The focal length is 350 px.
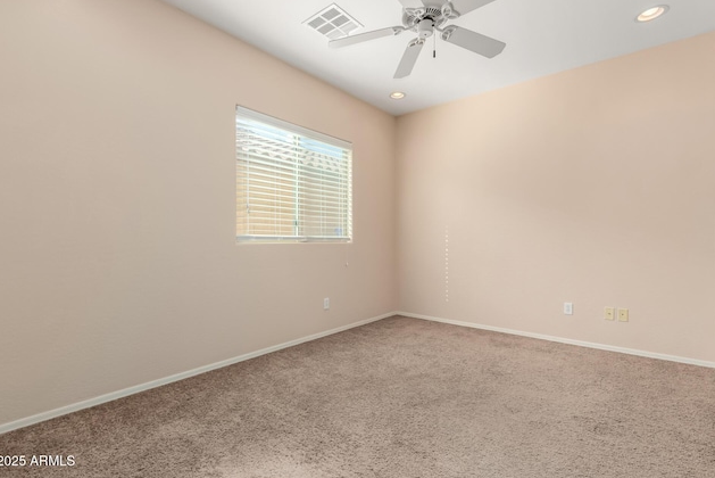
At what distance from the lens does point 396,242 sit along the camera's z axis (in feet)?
15.2

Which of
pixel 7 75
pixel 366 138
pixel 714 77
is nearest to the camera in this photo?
pixel 7 75

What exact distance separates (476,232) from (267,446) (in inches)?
121

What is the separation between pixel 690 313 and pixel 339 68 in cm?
365

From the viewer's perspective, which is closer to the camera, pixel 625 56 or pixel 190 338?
pixel 190 338

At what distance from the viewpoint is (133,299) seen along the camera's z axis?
2267 millimetres

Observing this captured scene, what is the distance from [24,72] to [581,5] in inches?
135

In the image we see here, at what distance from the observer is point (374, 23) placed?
261cm

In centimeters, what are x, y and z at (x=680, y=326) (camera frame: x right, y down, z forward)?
(262, 71, 283)

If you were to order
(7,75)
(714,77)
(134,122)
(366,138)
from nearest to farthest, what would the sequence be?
(7,75), (134,122), (714,77), (366,138)

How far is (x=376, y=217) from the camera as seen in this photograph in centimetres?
435

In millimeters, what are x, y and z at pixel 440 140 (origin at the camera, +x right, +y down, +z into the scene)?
(1004, -1190, 4223)

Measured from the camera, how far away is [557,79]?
340 centimetres

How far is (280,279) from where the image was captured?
126 inches

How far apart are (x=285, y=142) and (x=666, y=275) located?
348 centimetres

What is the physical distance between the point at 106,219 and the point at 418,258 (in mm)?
3266

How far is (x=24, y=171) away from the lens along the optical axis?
187 centimetres

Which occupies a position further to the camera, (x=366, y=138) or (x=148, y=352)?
(x=366, y=138)

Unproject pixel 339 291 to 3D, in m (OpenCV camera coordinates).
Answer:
(-0.20, 0.58, 3.82)

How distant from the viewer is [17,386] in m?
1.84

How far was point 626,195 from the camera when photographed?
10.0 feet

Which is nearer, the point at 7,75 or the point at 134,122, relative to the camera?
the point at 7,75

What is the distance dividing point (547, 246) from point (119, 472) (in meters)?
3.63
